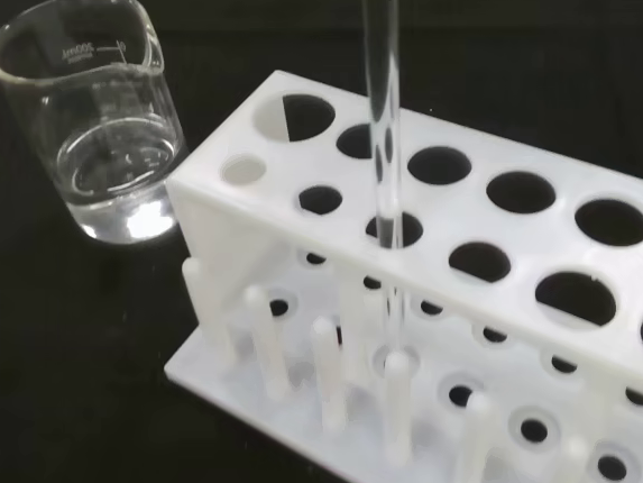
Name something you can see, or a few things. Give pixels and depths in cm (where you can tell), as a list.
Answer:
- white test tube rack [446,302]: 19.8 cm
- thin clear glass rod [385,134]
- glass beaker [89,117]

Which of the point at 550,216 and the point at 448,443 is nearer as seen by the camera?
the point at 550,216

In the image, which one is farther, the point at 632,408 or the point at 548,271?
the point at 632,408

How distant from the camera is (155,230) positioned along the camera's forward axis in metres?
0.337

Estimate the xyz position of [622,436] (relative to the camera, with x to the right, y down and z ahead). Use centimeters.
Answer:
(10.9, 7.1, 25.0)

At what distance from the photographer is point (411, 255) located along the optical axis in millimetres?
207

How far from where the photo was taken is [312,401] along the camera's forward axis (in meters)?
0.269

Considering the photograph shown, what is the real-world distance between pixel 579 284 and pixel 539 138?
96mm

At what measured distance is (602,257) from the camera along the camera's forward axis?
0.199 metres

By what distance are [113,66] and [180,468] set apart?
156 millimetres

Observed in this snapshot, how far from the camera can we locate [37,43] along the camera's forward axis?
1.013 ft

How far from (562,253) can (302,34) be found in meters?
0.294

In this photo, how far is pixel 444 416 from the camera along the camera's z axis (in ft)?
0.853

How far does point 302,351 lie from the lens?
286 mm

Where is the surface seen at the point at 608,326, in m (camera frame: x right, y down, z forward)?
(0.077, 0.023, 0.184)

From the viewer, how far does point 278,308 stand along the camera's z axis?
30.6 cm

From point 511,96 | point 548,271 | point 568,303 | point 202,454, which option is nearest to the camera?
point 548,271

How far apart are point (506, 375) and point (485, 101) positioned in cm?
17.7
